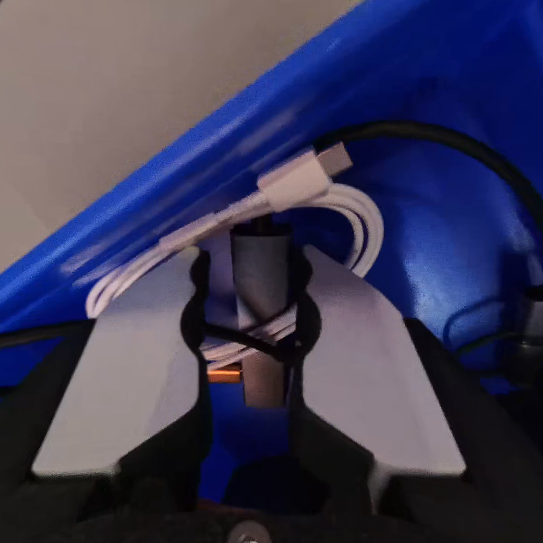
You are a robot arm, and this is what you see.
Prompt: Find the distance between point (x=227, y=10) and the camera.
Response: It's roughly 0.146 m from the lens.

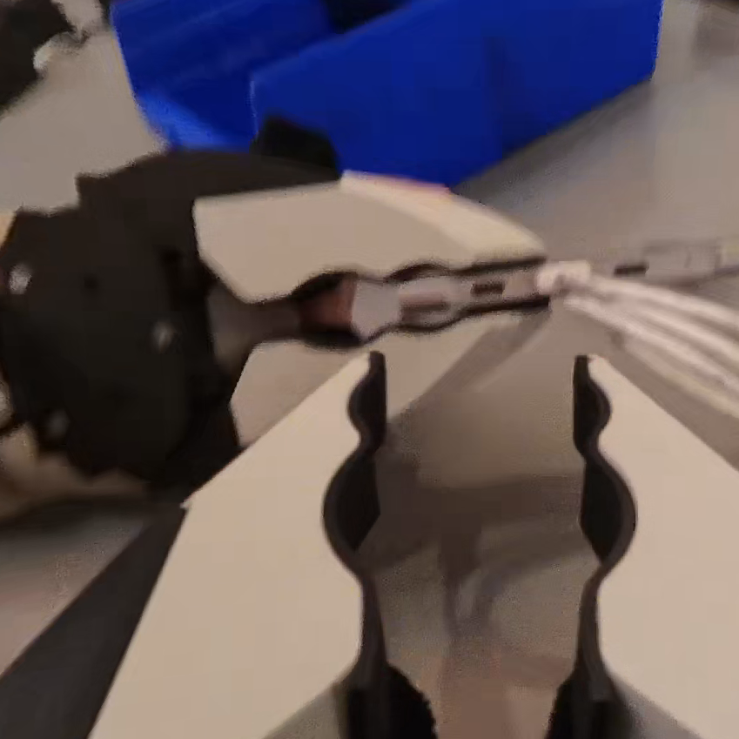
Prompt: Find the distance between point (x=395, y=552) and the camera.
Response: It's roughly 0.252 m from the lens.

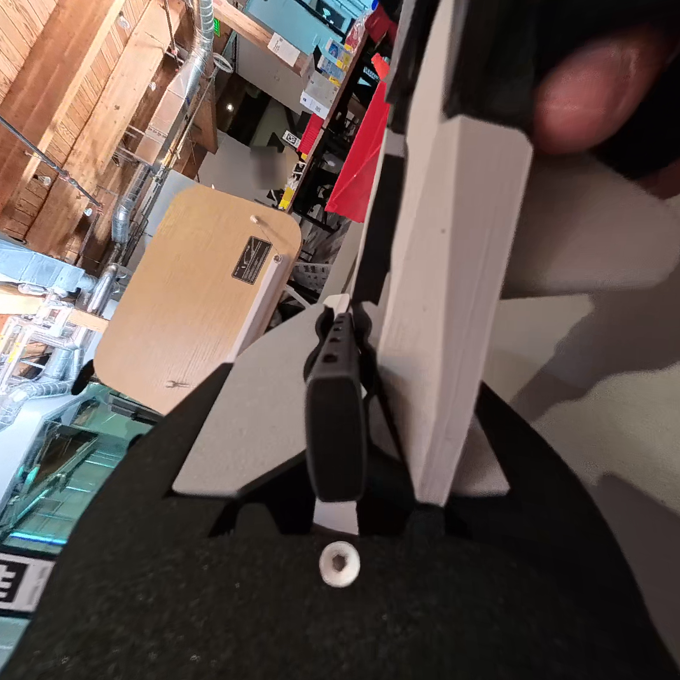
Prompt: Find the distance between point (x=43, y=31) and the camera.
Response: It's roughly 3.197 m from the lens.

